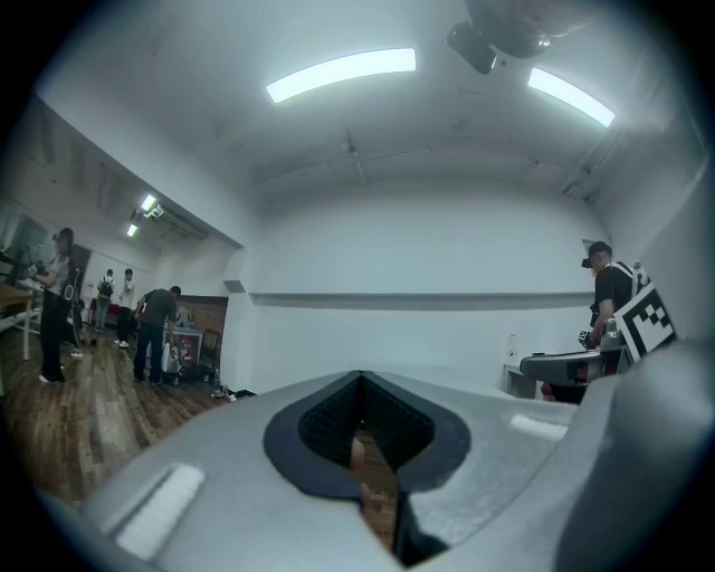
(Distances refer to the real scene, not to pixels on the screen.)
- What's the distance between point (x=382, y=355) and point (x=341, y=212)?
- 1.73 m.
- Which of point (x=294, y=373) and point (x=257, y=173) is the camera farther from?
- Point (x=257, y=173).
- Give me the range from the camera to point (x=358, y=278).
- 1.72 m.
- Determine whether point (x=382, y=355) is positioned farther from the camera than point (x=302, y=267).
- No.
